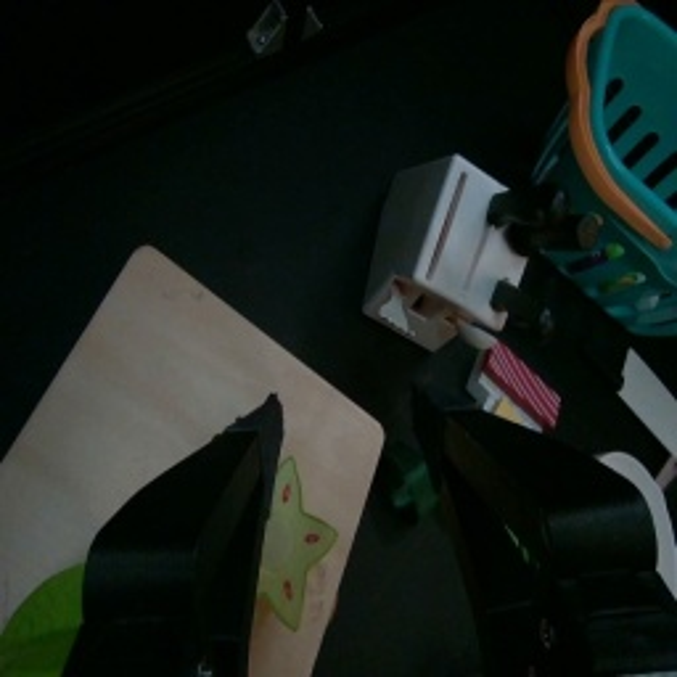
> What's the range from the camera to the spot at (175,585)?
approx. 6.8 centimetres
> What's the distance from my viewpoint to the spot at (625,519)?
approx. 7.2 centimetres
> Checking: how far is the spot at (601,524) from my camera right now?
approx. 7.2 centimetres
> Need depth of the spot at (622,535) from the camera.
approx. 7.2 centimetres
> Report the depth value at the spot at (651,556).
approx. 7.2 centimetres
